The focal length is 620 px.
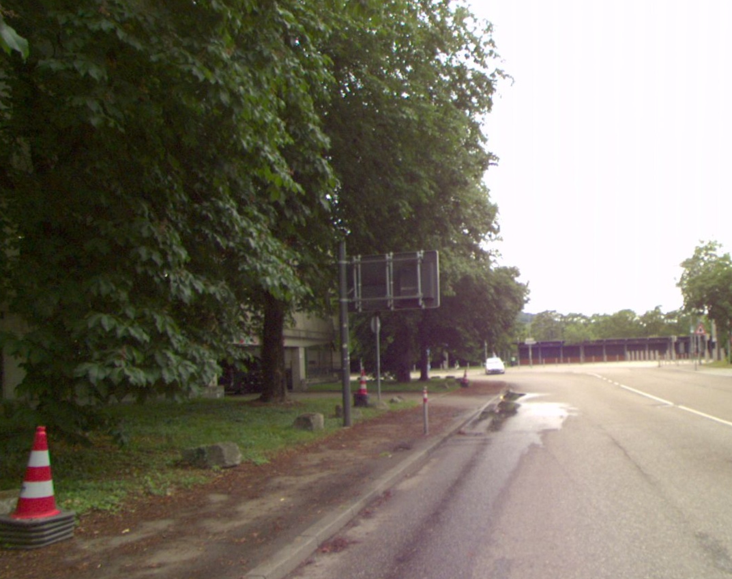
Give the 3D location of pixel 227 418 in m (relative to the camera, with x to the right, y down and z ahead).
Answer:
(-3.05, 3.15, 16.11)

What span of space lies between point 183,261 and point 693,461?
25.3 ft

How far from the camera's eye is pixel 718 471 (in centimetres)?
752

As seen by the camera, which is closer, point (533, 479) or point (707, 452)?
point (533, 479)

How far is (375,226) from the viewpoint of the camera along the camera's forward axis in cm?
2008

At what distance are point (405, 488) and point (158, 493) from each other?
9.64 feet

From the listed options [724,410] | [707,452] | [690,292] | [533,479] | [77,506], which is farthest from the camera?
[690,292]

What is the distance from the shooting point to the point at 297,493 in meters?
7.96

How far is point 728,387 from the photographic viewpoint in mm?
22240

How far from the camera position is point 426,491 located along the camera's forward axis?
8052 millimetres

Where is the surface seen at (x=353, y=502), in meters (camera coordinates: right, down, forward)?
(-0.09, 2.44, 7.25)

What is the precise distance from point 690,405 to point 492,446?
8.68m

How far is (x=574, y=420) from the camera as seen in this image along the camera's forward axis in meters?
15.6

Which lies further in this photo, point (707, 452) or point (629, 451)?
point (629, 451)

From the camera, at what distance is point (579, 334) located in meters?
72.8

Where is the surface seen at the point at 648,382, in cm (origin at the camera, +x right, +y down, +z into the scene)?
(1433, 459, 2894)

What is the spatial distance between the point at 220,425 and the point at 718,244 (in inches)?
1879

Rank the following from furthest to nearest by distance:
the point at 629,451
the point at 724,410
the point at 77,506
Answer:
1. the point at 724,410
2. the point at 629,451
3. the point at 77,506

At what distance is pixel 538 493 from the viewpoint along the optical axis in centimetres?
736

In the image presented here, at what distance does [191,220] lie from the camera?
8.90m

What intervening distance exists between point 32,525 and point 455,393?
24.6m

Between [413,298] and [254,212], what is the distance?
4818 mm

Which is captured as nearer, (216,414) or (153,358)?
(153,358)
